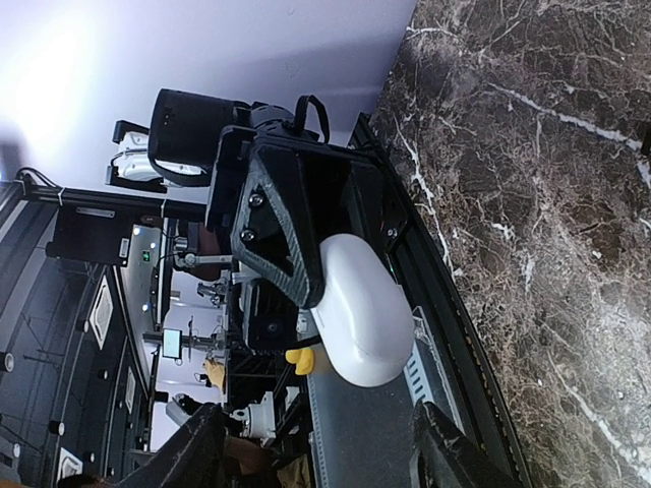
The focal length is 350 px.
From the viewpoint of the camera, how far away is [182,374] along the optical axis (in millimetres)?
3264

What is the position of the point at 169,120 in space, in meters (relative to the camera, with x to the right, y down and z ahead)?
(-0.101, -0.085, 0.215)

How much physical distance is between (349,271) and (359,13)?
55.5 centimetres

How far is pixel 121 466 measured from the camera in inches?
151.89

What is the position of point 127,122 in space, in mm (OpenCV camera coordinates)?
(-262, -170, 417)

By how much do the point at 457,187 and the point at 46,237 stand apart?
13.828 ft

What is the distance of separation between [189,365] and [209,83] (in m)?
3.339

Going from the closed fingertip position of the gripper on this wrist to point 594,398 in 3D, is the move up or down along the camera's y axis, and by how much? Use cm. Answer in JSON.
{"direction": "down", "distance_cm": 5.0}

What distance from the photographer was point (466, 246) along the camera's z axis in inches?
12.84

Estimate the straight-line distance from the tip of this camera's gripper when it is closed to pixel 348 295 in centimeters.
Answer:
4.4

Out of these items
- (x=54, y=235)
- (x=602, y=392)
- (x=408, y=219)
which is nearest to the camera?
(x=602, y=392)

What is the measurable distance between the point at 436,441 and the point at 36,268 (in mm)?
4157

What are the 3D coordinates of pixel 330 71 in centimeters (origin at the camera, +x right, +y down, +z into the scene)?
(2.6, -31.0, 57.3)

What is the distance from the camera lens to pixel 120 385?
4395 mm

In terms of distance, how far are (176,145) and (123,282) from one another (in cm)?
544.7

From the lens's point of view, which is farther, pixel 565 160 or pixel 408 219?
pixel 408 219

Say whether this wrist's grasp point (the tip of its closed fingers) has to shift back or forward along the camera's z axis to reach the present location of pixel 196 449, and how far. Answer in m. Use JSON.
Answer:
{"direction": "back", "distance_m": 0.023}

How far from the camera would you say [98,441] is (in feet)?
11.683

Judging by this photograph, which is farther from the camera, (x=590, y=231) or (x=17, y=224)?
(x=17, y=224)

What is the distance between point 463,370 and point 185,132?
317 mm

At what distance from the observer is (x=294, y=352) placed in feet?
2.346

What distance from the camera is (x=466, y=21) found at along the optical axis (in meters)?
0.335

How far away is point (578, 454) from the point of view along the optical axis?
163 millimetres

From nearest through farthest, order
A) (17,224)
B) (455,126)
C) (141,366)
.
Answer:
(455,126) < (17,224) < (141,366)

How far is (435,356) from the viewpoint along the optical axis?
13.45 inches

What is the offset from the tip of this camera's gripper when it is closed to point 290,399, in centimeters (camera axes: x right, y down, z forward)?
(-6.4, 33.4, 72.2)

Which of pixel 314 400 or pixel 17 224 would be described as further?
pixel 17 224
